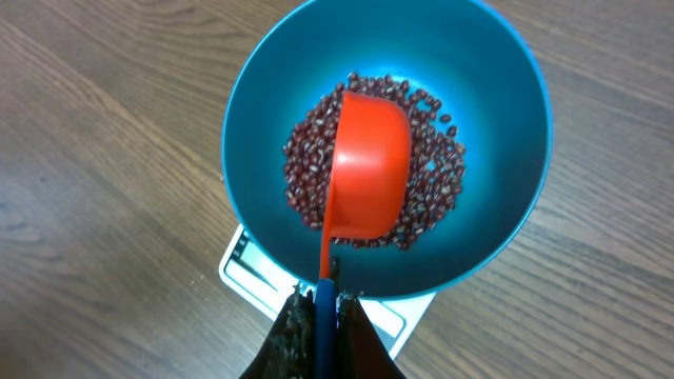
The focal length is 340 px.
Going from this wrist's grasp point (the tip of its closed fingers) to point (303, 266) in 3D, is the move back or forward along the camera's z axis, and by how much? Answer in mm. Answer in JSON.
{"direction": "forward", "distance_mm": 91}

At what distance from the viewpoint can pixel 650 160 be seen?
229mm

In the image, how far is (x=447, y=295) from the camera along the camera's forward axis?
250 millimetres

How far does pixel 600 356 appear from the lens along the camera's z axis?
0.224 meters

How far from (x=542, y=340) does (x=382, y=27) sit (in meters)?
0.234

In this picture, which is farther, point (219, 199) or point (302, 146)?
point (219, 199)

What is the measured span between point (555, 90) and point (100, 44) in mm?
432

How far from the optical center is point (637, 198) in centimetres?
22.9

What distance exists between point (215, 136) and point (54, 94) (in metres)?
0.209

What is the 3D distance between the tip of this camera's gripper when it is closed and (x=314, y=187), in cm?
13.1

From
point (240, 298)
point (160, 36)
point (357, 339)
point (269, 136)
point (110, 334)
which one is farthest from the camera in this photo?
point (160, 36)

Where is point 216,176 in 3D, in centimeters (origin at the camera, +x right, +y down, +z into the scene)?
(-10.6, -1.0, 30.7)

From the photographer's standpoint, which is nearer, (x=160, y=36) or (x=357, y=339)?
(x=357, y=339)

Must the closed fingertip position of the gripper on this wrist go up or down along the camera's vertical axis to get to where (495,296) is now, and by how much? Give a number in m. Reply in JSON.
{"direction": "down", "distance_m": 0.043}

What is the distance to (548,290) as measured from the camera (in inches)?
9.26

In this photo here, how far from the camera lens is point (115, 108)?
34.4cm

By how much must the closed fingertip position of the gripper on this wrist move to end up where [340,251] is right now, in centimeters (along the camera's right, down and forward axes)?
(0.4, 0.6, 12.4)

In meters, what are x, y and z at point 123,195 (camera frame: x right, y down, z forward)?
(-0.204, 0.007, 0.329)

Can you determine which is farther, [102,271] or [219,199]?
[102,271]

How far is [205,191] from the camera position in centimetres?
30.8

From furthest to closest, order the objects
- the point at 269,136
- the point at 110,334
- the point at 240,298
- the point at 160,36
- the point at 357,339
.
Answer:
the point at 160,36, the point at 110,334, the point at 240,298, the point at 269,136, the point at 357,339

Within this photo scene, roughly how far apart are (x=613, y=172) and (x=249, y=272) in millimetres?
275

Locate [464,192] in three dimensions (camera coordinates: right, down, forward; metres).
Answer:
(0.082, 0.003, 0.214)

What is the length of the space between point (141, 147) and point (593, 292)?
392 mm

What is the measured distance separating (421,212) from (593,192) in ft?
0.416

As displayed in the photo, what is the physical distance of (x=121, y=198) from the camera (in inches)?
12.97

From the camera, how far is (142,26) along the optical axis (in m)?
0.347
